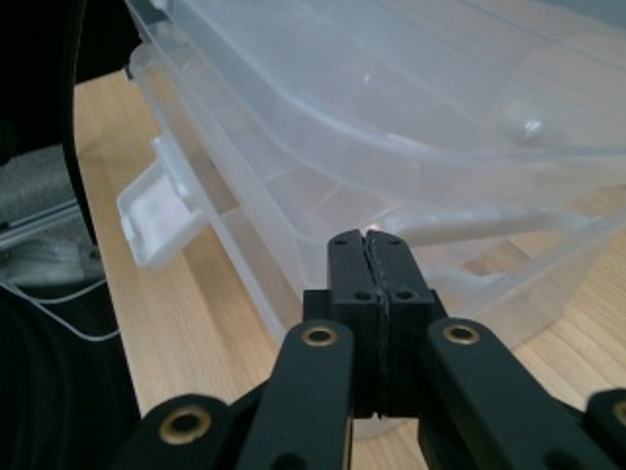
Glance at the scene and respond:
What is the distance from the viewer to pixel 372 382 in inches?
3.19

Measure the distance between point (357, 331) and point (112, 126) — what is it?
46.6cm

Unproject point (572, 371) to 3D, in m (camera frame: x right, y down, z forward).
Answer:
(0.144, 0.076, 0.230)

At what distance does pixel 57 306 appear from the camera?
38.7 centimetres

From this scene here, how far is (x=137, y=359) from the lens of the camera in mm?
271

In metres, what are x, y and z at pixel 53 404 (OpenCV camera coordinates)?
(-0.164, 0.107, 0.274)

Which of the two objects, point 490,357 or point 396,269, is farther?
point 396,269

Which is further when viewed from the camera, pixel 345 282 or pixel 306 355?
pixel 345 282

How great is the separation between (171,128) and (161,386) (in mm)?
155

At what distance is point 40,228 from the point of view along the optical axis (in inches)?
51.56

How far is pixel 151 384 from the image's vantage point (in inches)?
10.15

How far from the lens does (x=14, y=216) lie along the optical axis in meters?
1.408

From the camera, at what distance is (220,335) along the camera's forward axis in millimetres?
275

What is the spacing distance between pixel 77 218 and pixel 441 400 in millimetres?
1463

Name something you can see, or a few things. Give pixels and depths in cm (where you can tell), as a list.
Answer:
- lid (423, 89)
- white latch (153, 210): 26.1 cm

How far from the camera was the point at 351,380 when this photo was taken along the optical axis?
0.060 meters

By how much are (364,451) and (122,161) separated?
344 mm

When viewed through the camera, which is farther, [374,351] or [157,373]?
[157,373]
